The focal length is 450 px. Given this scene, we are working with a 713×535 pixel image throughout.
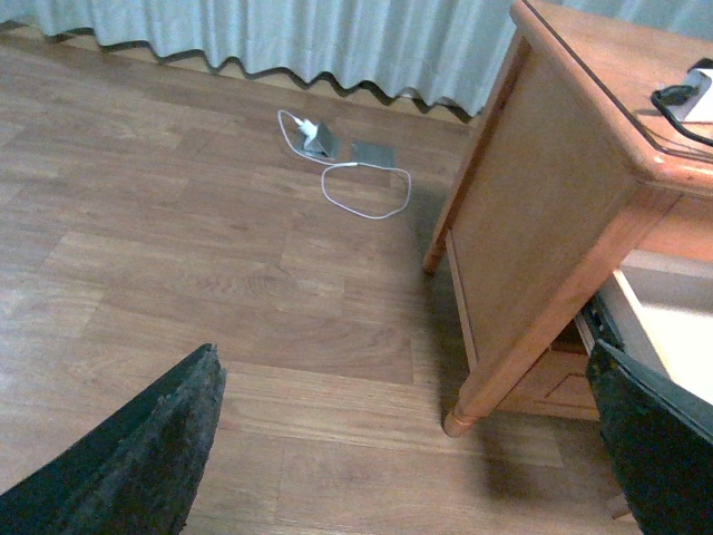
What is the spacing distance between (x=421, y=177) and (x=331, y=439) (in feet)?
2.697

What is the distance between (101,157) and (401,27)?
3.142 feet

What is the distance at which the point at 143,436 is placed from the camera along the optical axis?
69 millimetres

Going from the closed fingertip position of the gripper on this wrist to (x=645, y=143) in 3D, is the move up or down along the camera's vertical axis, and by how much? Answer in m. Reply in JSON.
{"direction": "up", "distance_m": 0.118}

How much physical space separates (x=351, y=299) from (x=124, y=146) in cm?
70.2

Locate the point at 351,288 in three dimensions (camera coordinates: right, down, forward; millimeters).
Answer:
(-10, 29, 906)

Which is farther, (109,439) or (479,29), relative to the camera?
(479,29)

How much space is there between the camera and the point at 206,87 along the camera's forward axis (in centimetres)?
139.4

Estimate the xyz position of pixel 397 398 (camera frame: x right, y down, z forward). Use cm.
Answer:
(6.8, 20.7, 74.1)

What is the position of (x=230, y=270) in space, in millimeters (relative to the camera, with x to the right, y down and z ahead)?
(-249, -7, 875)

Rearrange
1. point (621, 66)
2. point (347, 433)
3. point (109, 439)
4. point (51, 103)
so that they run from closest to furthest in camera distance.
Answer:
point (109, 439), point (621, 66), point (347, 433), point (51, 103)

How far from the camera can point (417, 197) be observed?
118.7 cm

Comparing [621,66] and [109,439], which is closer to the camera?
[109,439]

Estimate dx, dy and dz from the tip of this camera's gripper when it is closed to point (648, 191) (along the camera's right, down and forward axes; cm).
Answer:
(21.7, -8.5, 23.8)

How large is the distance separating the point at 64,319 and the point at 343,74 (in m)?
1.163

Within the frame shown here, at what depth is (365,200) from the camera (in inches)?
44.57

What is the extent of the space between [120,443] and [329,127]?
138.2 centimetres

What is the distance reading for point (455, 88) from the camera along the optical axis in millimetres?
1562

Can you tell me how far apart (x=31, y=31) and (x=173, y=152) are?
77.3cm

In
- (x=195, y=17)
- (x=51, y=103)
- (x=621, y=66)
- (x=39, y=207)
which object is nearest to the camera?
(x=621, y=66)

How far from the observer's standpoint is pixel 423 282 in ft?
3.139

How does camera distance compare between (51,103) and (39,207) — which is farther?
(51,103)

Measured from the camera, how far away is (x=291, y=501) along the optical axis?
59.5 centimetres

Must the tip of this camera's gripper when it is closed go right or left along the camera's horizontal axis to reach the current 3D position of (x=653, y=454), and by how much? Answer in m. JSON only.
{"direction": "right", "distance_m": 0.045}

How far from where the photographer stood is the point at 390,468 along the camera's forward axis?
0.653 m

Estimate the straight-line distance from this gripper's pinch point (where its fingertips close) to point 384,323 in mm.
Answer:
757

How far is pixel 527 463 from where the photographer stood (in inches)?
27.46
